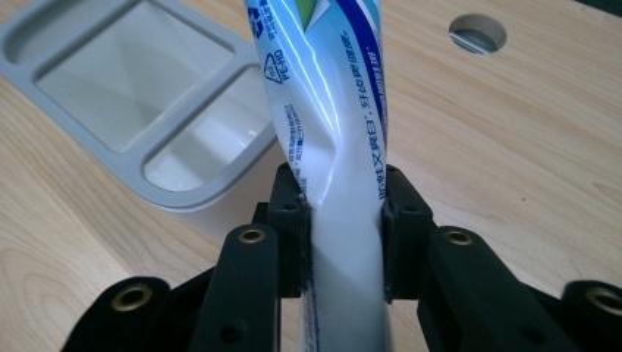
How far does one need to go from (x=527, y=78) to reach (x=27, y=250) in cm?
40.4

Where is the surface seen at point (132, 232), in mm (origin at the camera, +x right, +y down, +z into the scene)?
(-127, 41, 227)

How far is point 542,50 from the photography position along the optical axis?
0.272 m

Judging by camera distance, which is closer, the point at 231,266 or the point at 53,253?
the point at 231,266

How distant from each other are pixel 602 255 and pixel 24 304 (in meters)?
0.378

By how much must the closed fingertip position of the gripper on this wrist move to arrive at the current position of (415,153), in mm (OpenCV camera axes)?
(70, -23, 127)

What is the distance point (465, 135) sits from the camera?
0.243 m

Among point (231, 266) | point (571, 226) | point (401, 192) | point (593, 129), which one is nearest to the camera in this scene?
point (231, 266)

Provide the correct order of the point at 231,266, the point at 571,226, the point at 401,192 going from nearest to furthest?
the point at 231,266 → the point at 401,192 → the point at 571,226

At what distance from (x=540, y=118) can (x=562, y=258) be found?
0.355 ft

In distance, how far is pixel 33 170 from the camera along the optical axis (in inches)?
9.84

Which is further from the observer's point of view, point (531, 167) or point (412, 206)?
point (531, 167)

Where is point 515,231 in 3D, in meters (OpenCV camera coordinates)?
(0.137, 0.037, 0.212)

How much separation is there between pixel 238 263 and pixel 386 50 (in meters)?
0.265

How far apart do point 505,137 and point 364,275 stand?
0.713 feet

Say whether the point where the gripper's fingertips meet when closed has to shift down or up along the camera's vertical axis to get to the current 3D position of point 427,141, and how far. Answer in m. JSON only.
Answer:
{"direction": "up", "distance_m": 0.033}

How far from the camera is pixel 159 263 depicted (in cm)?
21.7

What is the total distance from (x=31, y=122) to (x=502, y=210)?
380 mm

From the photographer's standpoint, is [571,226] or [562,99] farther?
[562,99]

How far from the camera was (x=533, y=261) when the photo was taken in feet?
0.668

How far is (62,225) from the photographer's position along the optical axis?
23.1cm

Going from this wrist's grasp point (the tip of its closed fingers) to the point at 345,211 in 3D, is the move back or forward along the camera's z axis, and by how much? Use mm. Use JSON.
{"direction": "back", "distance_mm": 32}

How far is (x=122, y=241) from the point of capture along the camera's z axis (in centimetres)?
22.5

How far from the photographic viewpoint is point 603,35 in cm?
27.4

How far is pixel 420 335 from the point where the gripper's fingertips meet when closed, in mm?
132

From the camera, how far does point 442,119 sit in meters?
0.250

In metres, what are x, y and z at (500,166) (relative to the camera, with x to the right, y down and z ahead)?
(0.139, -0.007, 0.231)
